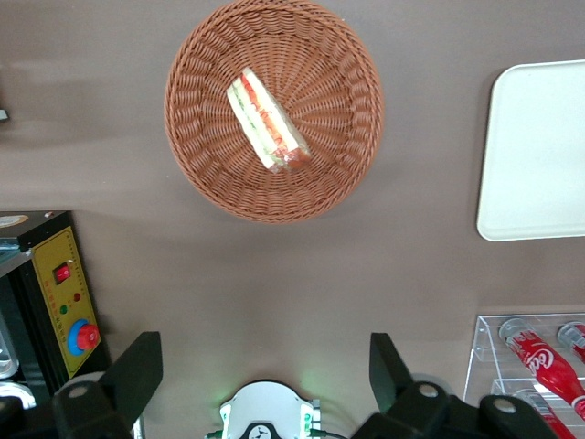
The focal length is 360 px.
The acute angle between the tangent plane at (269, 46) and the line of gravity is 85°.
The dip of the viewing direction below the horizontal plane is 70°.
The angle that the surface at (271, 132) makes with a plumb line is 46°.
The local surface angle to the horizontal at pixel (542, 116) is 1°.
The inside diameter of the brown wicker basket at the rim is 27cm.
